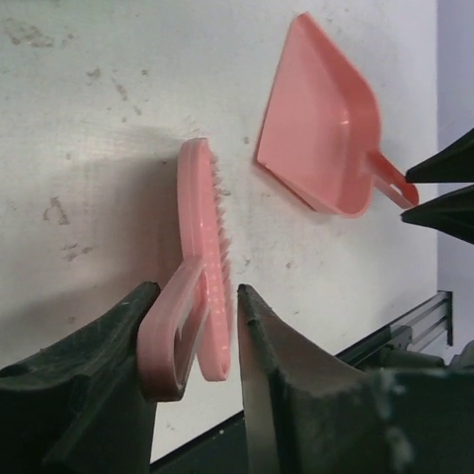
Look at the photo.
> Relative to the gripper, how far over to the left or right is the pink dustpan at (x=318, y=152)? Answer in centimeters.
About 9.6 centimeters right, I think.
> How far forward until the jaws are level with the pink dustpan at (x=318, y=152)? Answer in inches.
8.7 inches or so.
